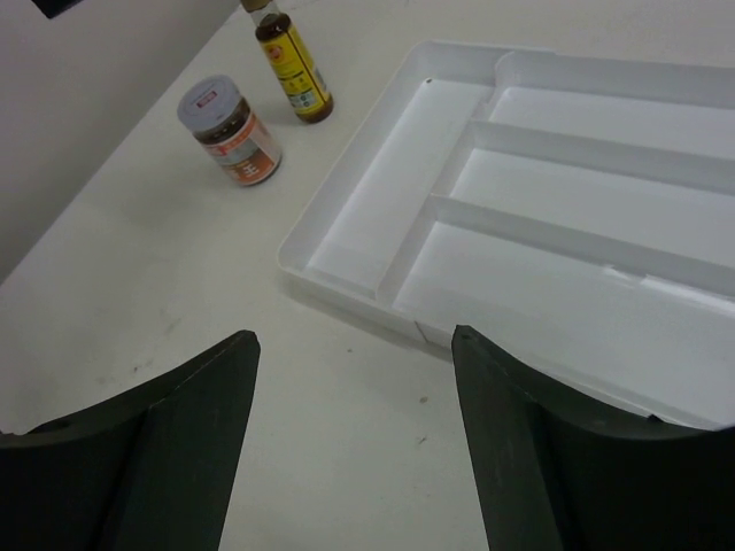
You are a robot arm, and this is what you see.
What's the distance to the spot at column 637, row 80 from the camera position? Round it. Answer: 36 cm
Depth estimate for the spot at column 92, row 394, please. Round it. Answer: 41 cm
What's the camera depth reading for the spot at column 67, row 524? Round it. Answer: 6 cm
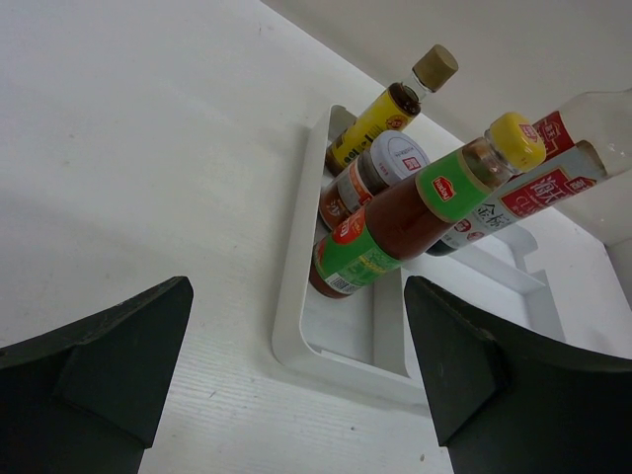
What's the distance to the spot at column 145, row 285 from the camera position? Round it. Answer: 25 cm
Depth estimate for the spot at column 535, row 110, please. Round it. Answer: 61 cm
What's the camera depth reading for the spot at column 279, row 431? Round it. Answer: 26 cm
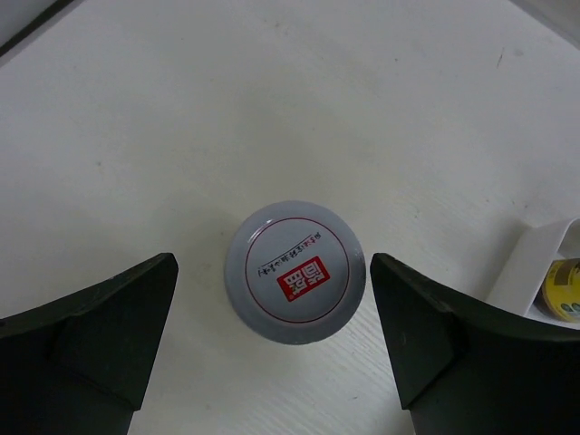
What's the distance to the spot at column 36, row 268 from the camera position? Round it. Answer: 22 cm
Depth estimate for the spot at column 309, row 294, please. Round it. Answer: 15 cm
What's the camera depth reading for the spot at column 185, row 249? Round it. Answer: 24 cm
